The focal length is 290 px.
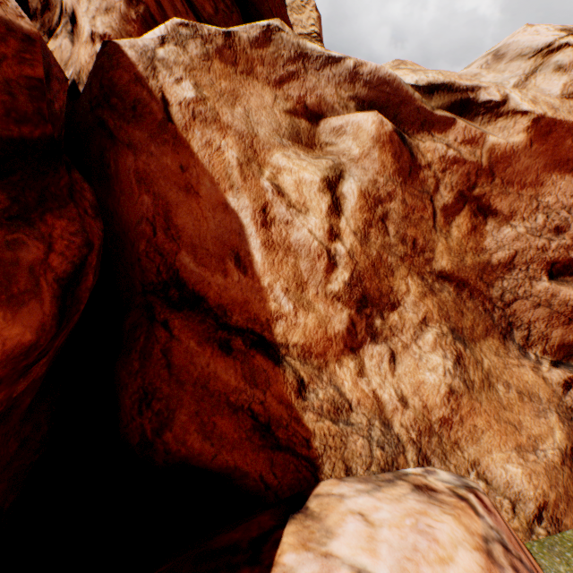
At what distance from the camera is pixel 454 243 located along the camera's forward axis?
21.4 feet

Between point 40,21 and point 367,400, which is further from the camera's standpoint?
point 40,21

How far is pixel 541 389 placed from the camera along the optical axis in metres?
6.75

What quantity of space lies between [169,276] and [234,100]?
3697 millimetres

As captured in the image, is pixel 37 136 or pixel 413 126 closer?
pixel 37 136

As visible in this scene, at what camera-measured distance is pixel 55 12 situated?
8445 millimetres

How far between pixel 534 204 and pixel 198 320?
25.1 feet

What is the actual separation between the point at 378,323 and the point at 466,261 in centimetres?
269

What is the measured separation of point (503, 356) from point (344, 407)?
4326 millimetres

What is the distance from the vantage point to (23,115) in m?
2.58

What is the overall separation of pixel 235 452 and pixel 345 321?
296 centimetres

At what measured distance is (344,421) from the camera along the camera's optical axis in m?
5.38

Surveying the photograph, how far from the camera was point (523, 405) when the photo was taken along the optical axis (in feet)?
21.4

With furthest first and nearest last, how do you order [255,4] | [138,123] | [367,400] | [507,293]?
[255,4] > [507,293] > [367,400] > [138,123]

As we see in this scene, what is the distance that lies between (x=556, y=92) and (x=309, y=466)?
30.0 feet

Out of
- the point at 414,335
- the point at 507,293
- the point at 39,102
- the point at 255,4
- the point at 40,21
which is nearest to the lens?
the point at 39,102

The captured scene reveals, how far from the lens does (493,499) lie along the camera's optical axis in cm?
583

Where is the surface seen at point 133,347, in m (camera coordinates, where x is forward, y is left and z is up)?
(4.52, 2.41, -0.97)

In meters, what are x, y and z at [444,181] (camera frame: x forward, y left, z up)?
(6.33, -3.49, 2.32)

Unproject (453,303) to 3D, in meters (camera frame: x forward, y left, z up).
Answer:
(6.48, -3.77, -0.39)

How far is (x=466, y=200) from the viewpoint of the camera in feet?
21.3

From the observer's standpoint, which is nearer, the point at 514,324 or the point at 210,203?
the point at 210,203

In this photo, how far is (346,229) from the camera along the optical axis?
565cm
